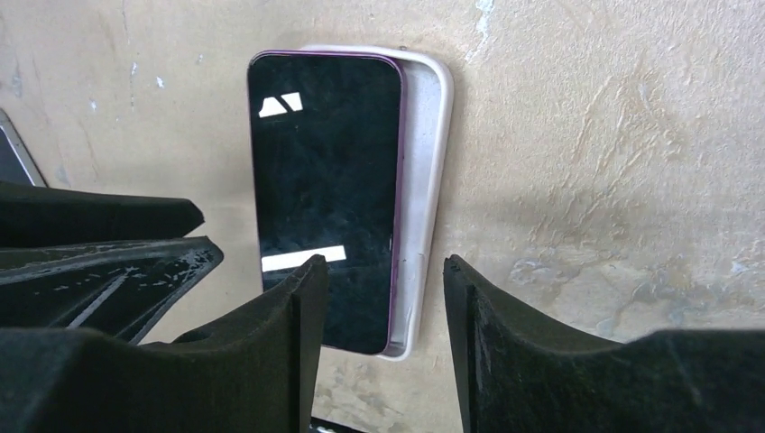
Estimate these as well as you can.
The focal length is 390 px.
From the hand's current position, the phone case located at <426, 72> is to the right.
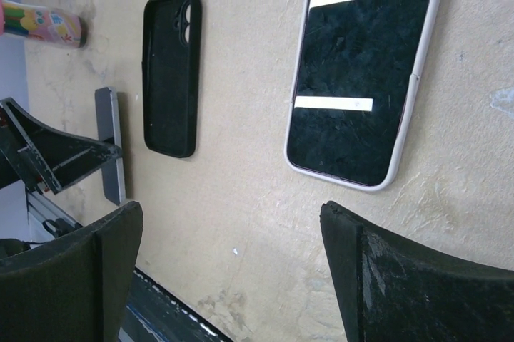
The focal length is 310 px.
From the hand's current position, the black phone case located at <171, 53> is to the left.
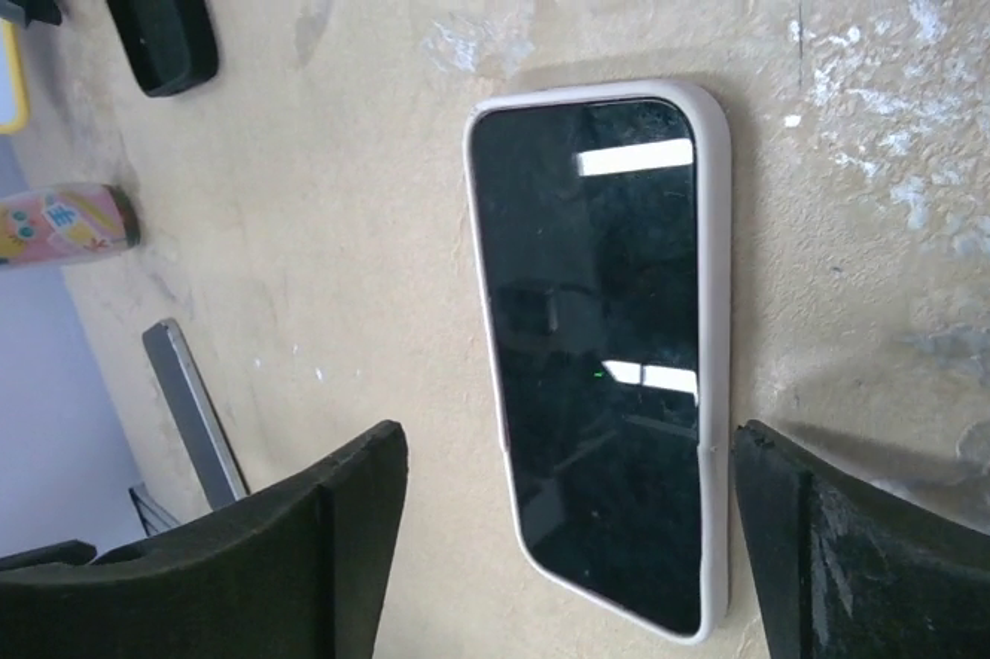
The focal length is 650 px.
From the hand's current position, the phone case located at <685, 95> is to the right.
